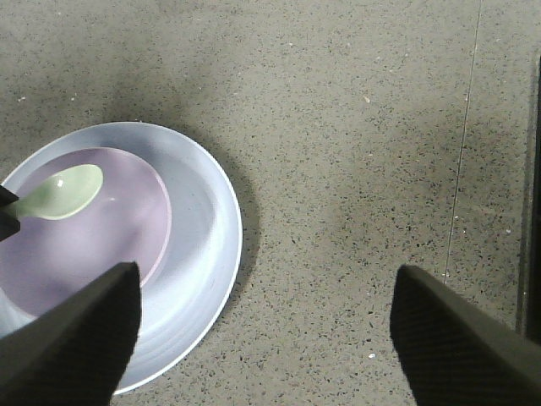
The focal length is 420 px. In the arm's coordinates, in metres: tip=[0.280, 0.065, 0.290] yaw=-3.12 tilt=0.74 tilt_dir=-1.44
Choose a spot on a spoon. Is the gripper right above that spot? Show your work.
Spoon: pixel (66, 192)
Spot straight below the gripper: (293, 328)
Gap right in the image ≈ -0.150 m
Gap up in the image ≈ 0.083 m
Image right, in the arm's axes = (cos(yaw), sin(yaw)) = (cos(-3.12), sin(-3.12)) = (-1.000, -0.022)
Image up, in the arm's axes = (-sin(yaw), cos(yaw)) = (0.022, -1.000)
Move = gap right × image right + gap up × image up = -0.150 × (-1.000, -0.022) + 0.083 × (0.022, -1.000) = (0.152, -0.080) m
Target = tip + move = (0.280, 0.065) + (0.152, -0.080) = (0.432, -0.015) m
Length of the move = √(0.152² + (-0.080)²) = 0.172 m
Lined up (within 0.02 m)? 0.172 ≥ 0.02, so no
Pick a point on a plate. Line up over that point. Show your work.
Plate: pixel (184, 299)
Spot straight below the gripper: (293, 328)
Gap right in the image ≈ -0.085 m
Gap up in the image ≈ 0.021 m
Image right, in the arm's axes = (cos(yaw), sin(yaw)) = (cos(-3.12), sin(-3.12)) = (-1.000, -0.022)
Image up, in the arm's axes = (-sin(yaw), cos(yaw)) = (0.022, -1.000)
Move = gap right × image right + gap up × image up = -0.085 × (-1.000, -0.022) + 0.021 × (0.022, -1.000) = (0.085, -0.019) m
Target = tip + move = (0.280, 0.065) + (0.085, -0.019) = (0.365, 0.046) m
Length of the move = √(0.085² + (-0.019)²) = 0.087 m
Lined up before moving (within 0.02 m)? 0.087 ≥ 0.02, so no
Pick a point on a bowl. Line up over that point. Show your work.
Bowl: pixel (53, 257)
Spot straight below the gripper: (293, 328)
Gap right in the image ≈ -0.193 m
Gap up in the image ≈ 0.053 m
Image right, in the arm's axes = (cos(yaw), sin(yaw)) = (cos(-3.12), sin(-3.12)) = (-1.000, -0.022)
Image up, in the arm's axes = (-sin(yaw), cos(yaw)) = (0.022, -1.000)
Move = gap right × image right + gap up × image up = -0.193 × (-1.000, -0.022) + 0.053 × (0.022, -1.000) = (0.194, -0.049) m
Target = tip + move = (0.280, 0.065) + (0.194, -0.049) = (0.474, 0.016) m
Length of the move = √(0.194² + (-0.049)²) = 0.200 m
Lined up before moving (within 0.02 m)? 0.200 ≥ 0.02, so no
